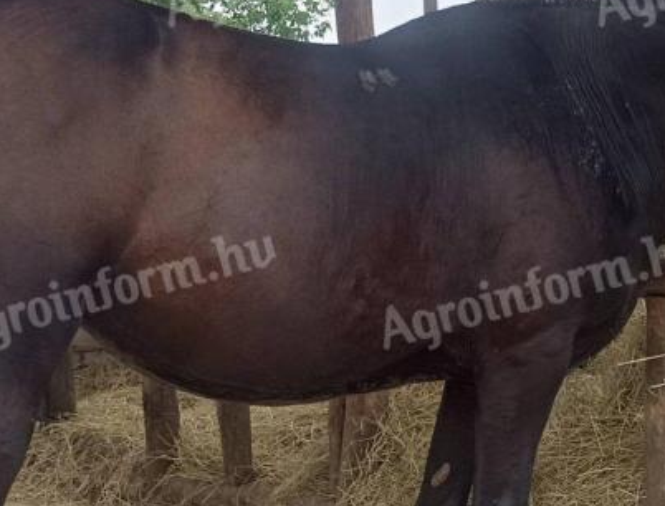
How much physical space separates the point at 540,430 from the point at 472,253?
0.59 m

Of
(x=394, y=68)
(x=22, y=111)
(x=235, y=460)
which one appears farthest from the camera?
(x=235, y=460)

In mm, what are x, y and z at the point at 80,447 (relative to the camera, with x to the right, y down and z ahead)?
(-1521, 1173, 6651)

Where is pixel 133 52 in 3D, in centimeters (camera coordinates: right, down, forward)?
(-52, -52, 290)

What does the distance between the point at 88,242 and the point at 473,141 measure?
3.73 feet

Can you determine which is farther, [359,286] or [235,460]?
[235,460]

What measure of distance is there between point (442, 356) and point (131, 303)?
37.5 inches

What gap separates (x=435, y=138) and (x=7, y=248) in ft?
4.02

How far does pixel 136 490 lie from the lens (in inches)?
232

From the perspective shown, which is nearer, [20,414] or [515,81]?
[20,414]

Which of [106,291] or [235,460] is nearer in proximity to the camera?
[106,291]

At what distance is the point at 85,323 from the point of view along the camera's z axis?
2964 mm

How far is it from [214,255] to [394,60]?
2.96ft

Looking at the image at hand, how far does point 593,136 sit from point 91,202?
4.88 ft

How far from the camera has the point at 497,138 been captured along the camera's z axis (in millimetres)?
3225

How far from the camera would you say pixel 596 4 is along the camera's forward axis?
356cm

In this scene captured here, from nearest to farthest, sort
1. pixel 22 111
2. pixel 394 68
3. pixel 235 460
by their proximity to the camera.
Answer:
pixel 22 111, pixel 394 68, pixel 235 460

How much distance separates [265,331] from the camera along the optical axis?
3004mm

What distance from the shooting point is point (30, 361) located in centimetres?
283

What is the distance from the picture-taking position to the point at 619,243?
10.9 feet

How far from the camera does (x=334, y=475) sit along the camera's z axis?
484cm

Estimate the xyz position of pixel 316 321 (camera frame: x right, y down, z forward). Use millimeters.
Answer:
(-43, 188, 3038)

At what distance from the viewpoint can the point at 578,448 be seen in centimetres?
423
